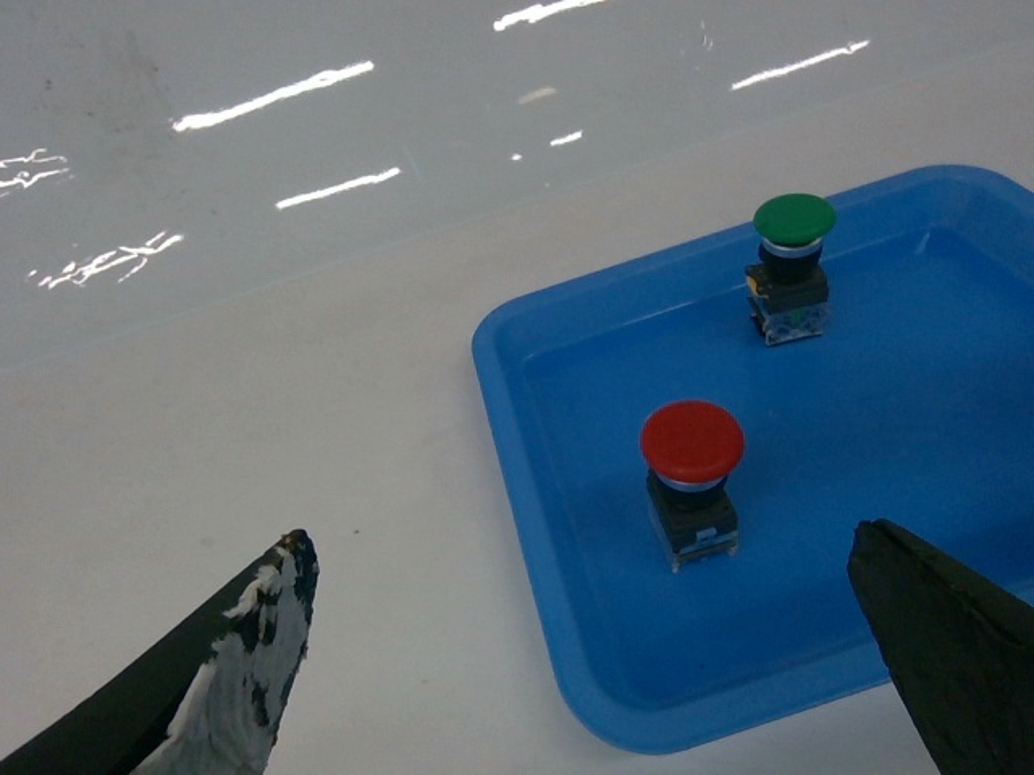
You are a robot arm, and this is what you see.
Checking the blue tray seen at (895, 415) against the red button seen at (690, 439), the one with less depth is the red button.
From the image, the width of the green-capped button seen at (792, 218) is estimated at 3.7 cm.
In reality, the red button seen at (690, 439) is 3.7 cm wide.
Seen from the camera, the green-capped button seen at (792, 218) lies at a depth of 31.4 cm.
